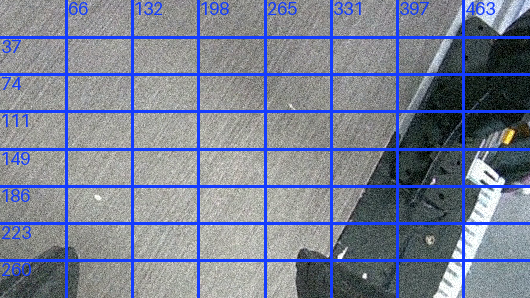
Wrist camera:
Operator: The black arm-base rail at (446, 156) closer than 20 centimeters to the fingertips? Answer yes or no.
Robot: no
